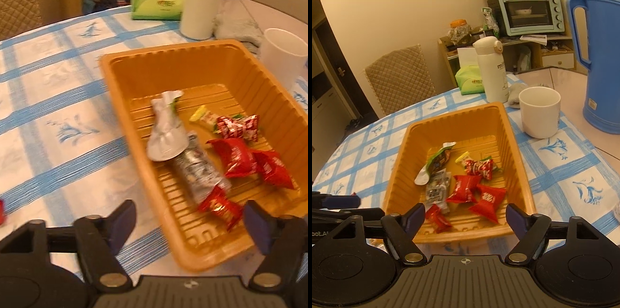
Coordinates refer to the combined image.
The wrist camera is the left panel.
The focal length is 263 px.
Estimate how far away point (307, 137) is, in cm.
29.4
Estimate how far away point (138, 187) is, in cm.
27.9
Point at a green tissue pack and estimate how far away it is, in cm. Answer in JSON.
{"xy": [159, 0], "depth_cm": 48.3}
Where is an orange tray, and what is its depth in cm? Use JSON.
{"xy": [270, 84], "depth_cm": 33.3}
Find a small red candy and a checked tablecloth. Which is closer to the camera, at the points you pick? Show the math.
Small red candy: pixel (220, 207), depth ≈ 25.7 cm
Checked tablecloth: pixel (22, 116), depth ≈ 30.9 cm
Compare the depths: 25.7 < 30.9
Closer to the camera: small red candy
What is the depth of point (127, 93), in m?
0.345
